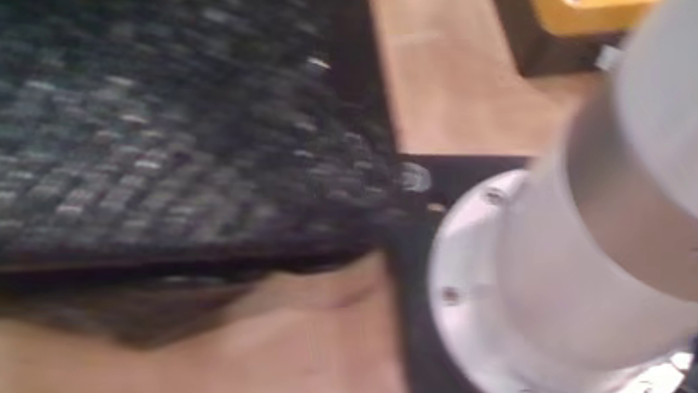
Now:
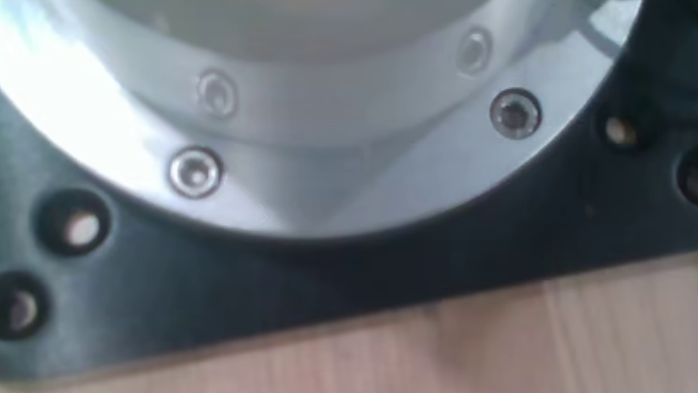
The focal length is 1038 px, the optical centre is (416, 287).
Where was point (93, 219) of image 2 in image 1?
out of view
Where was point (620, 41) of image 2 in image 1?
[685, 368]
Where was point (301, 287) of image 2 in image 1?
out of view
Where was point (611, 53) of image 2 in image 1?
[683, 372]
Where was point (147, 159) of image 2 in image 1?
[509, 391]
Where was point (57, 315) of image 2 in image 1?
out of view
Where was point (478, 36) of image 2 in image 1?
[650, 362]
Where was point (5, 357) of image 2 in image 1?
out of view
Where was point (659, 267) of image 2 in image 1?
out of view
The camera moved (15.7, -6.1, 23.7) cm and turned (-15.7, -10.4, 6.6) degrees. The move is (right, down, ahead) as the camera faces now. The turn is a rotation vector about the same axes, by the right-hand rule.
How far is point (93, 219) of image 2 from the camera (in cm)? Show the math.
Same point in image 1: out of view, so can't triangulate
Depth ≈ 18.3 cm
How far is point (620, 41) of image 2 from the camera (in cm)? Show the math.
Same point in image 1: (685, 368)
Lens distortion: small
Corrected for the turn = (685, 368) rotated by (15.7, 10.4, -6.6) degrees = (899, 30)
Disparity in x = 899 − 620 = 279 px
Pixels from centre = 899 − 416 = 483 px
Depth = (focal length × move right − pixels from centre × move ahead) / disparity = (1038 × 15.7 − 483 × 23.7) / 279 = (16296.6 − 11447.1) / 279 = 4849.5 / 279 = 17.4 cm
